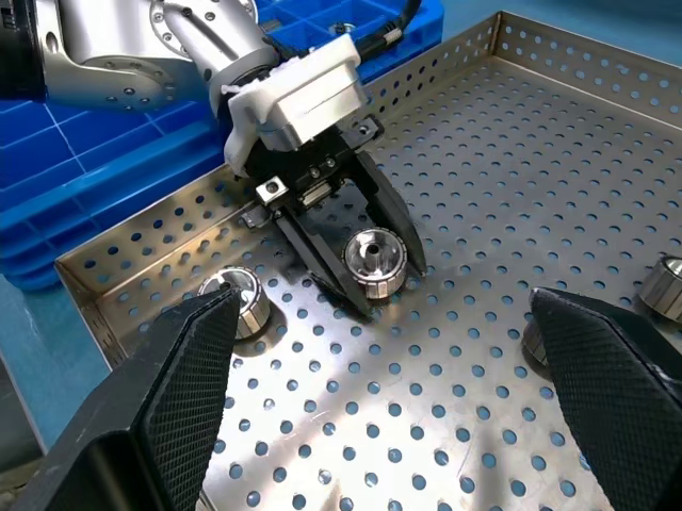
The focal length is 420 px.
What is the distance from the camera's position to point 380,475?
0.622ft

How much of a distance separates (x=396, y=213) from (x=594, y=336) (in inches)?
6.63

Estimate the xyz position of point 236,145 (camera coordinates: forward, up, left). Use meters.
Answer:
(0.201, 0.054, 0.048)

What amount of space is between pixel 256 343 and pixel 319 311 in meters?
0.039

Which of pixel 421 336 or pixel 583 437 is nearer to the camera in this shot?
pixel 583 437

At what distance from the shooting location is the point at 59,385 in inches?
9.04

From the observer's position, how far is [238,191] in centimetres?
28.3

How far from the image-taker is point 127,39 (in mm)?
203

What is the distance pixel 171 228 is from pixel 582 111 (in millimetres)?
320

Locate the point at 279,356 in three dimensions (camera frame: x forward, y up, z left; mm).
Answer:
(227, -53, 30)

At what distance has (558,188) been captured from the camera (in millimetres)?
280

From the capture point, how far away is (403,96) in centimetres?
34.4

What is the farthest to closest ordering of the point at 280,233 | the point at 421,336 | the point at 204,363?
the point at 280,233
the point at 421,336
the point at 204,363

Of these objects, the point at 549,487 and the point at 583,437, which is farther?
the point at 549,487

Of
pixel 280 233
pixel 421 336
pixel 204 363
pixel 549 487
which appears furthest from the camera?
pixel 280 233

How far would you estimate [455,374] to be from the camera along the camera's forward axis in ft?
0.702

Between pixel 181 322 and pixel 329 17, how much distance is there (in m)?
0.410

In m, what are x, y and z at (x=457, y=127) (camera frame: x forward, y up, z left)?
(0.330, 0.104, -0.096)

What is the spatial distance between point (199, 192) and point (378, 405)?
166mm

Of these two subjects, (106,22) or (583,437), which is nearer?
(583,437)

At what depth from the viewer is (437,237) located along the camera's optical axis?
265 mm

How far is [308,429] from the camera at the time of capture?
204 millimetres
